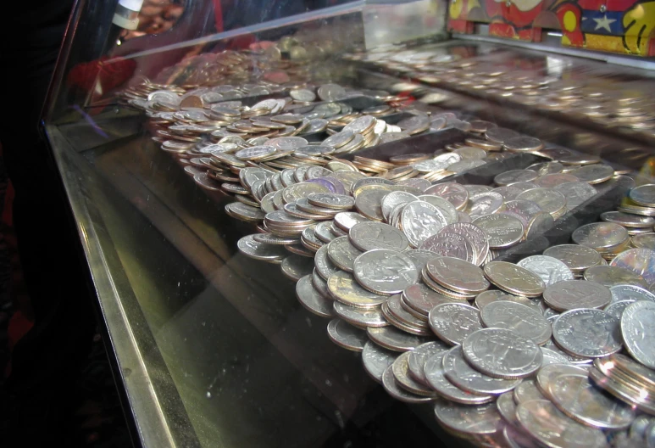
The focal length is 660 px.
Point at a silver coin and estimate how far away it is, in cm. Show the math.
Pixel: (589, 403)
Opposite edges: (549, 383), (630, 423)
Span in the image = √((630 − 549)² + (423 − 383)²) = 90 px
True span ≈ 2.4 cm
Distance = focal length × true span / span in the image = 660 × 2.4 / 90 = 17.6 cm
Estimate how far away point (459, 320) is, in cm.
21.1
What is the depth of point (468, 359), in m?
0.190
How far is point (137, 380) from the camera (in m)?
0.226
